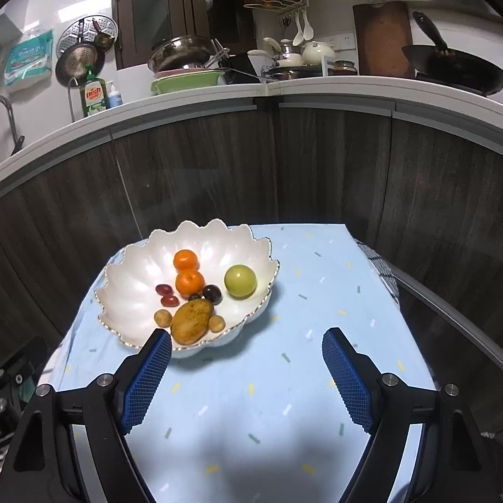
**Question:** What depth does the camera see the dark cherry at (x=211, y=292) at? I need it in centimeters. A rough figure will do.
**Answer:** 35 centimeters

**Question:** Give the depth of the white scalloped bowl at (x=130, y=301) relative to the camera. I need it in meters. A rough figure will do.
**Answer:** 0.36 meters

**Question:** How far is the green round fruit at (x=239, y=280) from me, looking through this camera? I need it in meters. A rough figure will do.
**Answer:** 0.34 meters

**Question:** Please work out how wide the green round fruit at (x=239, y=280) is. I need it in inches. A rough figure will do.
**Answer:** 2 inches

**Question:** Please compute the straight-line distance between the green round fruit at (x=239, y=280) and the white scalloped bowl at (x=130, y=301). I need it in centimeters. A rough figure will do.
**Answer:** 19 centimeters

